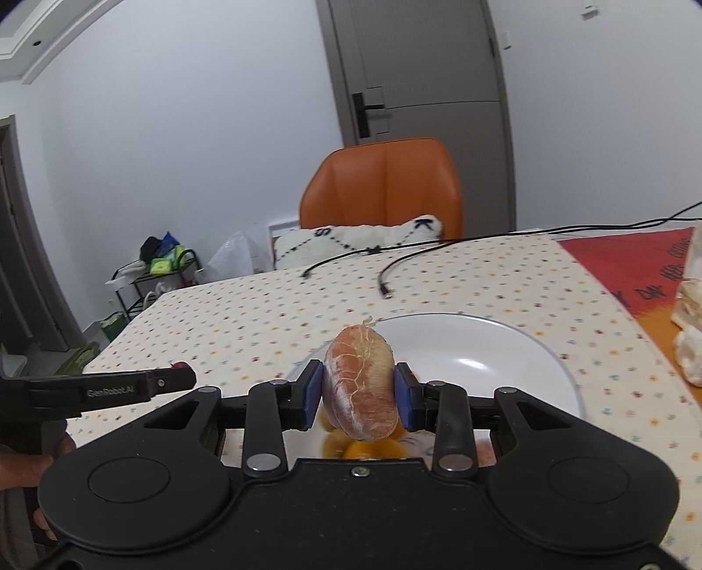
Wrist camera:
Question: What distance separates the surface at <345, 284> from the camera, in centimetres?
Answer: 46.0 cm

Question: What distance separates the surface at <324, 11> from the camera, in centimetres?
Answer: 121.8 cm

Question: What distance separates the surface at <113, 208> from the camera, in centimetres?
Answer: 172.4 cm

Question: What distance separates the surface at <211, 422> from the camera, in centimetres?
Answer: 7.3 cm

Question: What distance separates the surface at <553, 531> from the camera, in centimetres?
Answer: 3.4 cm

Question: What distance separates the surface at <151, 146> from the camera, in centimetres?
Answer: 155.3 cm

